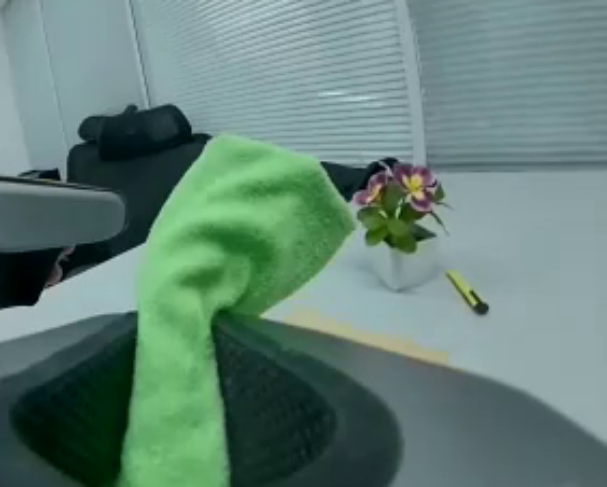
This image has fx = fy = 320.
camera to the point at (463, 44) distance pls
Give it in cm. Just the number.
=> 72.5
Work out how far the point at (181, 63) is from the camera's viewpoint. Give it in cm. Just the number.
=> 107.5
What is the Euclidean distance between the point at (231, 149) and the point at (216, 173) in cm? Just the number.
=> 1.2
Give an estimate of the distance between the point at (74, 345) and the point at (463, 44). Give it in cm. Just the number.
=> 94.4
